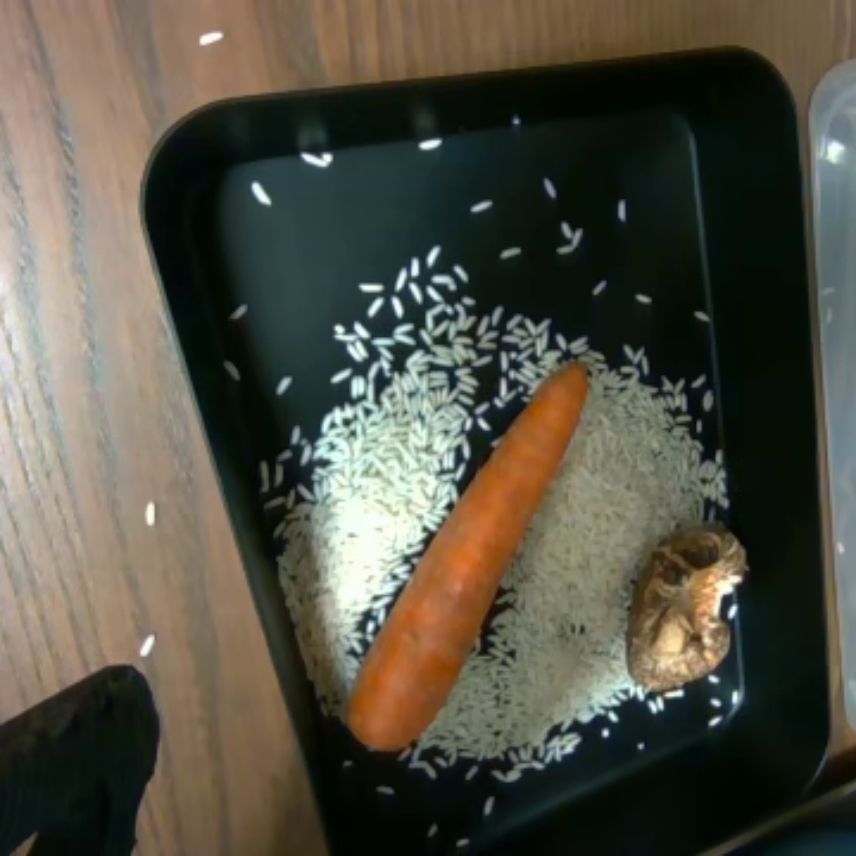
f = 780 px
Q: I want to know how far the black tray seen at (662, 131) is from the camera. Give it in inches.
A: 10.1 in.
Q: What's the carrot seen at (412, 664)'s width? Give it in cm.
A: 2.3 cm.
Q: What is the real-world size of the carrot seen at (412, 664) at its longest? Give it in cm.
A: 13.2 cm.
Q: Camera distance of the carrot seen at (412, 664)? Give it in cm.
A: 23.4 cm.
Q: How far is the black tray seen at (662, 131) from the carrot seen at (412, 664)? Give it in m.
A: 0.190 m.
